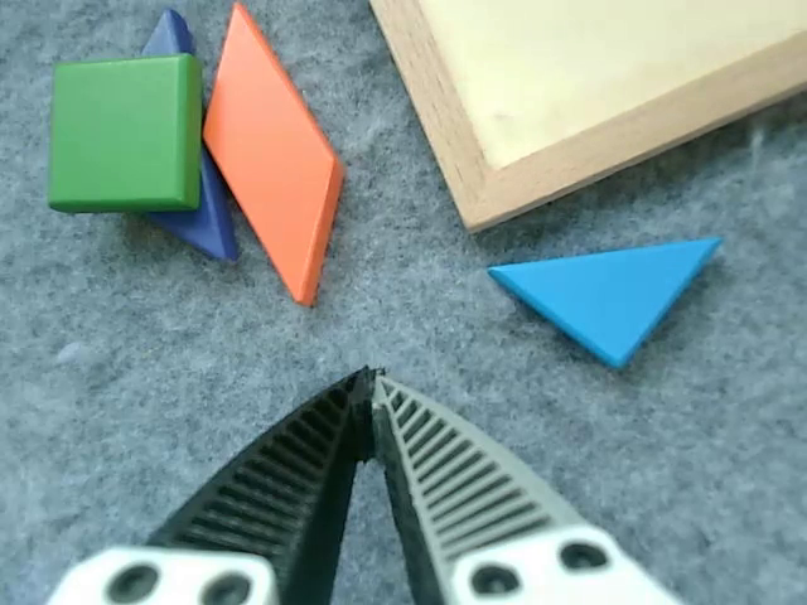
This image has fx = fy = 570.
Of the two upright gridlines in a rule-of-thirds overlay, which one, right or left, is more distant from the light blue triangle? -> left
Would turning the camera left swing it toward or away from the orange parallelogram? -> toward
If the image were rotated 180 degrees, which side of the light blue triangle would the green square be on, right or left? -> right
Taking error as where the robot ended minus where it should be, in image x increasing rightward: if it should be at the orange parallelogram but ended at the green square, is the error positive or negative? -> negative
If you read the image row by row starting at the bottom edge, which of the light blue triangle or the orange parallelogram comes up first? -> the light blue triangle
